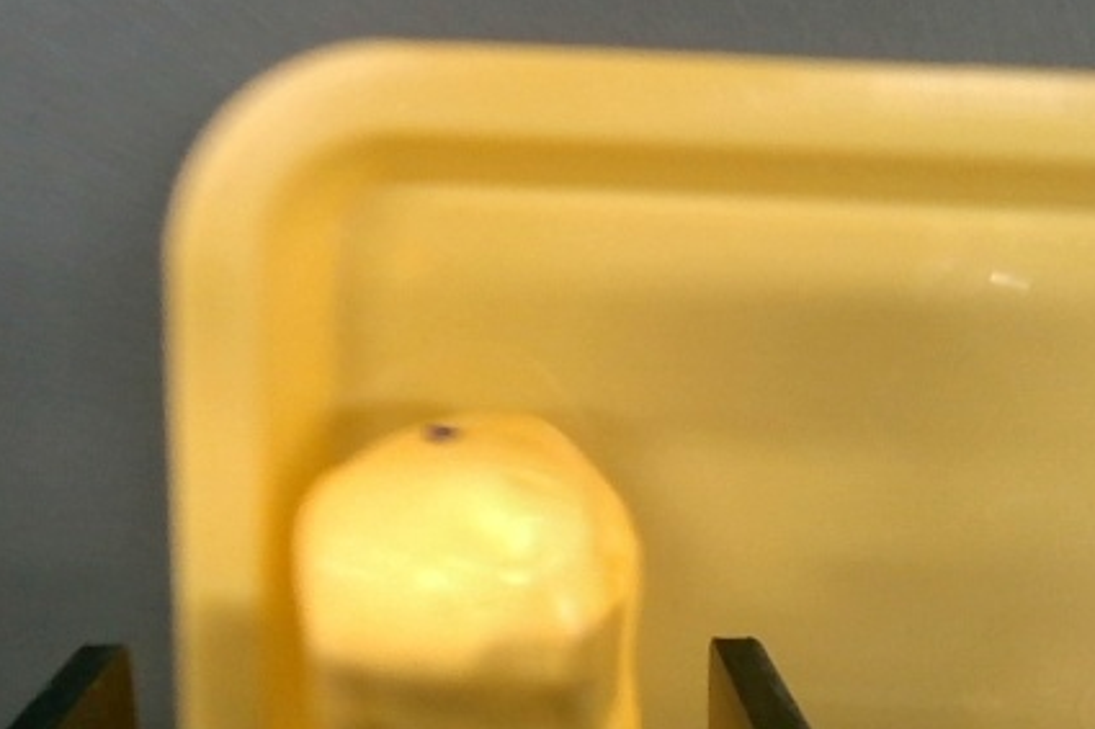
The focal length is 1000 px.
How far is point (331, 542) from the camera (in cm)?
16.2
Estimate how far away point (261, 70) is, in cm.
18.6
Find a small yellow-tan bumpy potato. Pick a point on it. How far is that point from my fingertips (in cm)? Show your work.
Where the fingertips would meet: at (424, 708), depth: about 16.4 cm
Small yellow-tan bumpy potato: at (470, 642), depth: about 15.8 cm
Ahead = object depth - fingertip depth = 15.8 - 16.4 = -0.6 cm
Right of the fingertips: about 0.8 cm
Down from the fingertips: about -1.3 cm
Straight-line distance = sqrt(ahead^2 + right^2 + down^2) = sqrt((-0.6)^2 + 0.8^2 + (-1.3)^2) = 1.6 cm
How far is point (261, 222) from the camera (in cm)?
16.5
